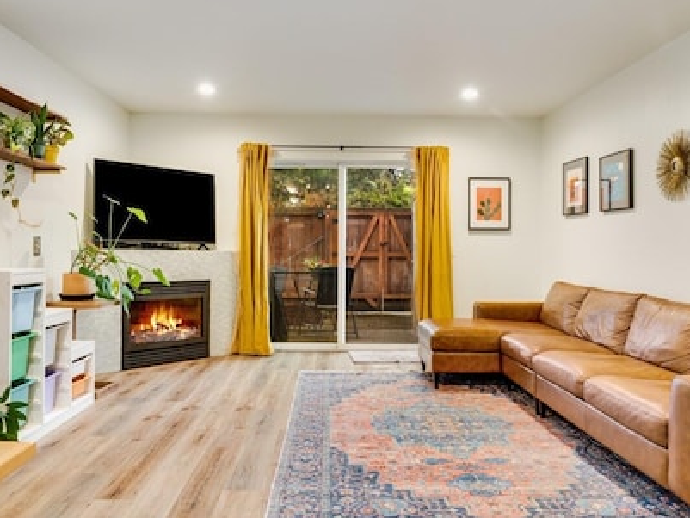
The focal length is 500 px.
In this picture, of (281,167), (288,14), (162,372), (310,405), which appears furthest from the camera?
(281,167)

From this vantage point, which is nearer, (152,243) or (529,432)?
(529,432)

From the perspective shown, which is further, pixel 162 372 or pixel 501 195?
pixel 501 195

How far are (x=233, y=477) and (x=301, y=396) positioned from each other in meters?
1.42

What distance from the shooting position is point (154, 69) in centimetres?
413

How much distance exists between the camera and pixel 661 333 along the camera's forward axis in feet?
10.4

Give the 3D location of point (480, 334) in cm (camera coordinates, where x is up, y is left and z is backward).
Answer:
(-61, -111, -414)

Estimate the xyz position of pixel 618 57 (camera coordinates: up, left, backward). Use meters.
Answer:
(1.57, -2.12, -3.85)

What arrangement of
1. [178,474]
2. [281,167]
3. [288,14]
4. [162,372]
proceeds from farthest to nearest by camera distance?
[281,167], [162,372], [288,14], [178,474]

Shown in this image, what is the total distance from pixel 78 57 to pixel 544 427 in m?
4.35

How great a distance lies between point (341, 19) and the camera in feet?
10.5

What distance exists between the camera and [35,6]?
3.05 metres

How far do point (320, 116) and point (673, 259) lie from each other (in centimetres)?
363

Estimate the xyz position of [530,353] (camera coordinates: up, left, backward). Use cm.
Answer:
(-66, -130, -355)

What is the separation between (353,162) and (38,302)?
3478 mm

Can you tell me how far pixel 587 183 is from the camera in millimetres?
4680

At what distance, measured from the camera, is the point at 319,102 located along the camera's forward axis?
5026 millimetres

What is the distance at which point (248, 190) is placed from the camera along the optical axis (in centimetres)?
544

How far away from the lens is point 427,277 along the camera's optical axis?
5.50m

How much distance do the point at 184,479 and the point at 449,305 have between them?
11.8ft

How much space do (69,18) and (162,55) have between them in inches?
28.6

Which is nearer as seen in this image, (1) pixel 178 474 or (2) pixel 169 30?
(1) pixel 178 474

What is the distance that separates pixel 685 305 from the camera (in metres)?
3.17
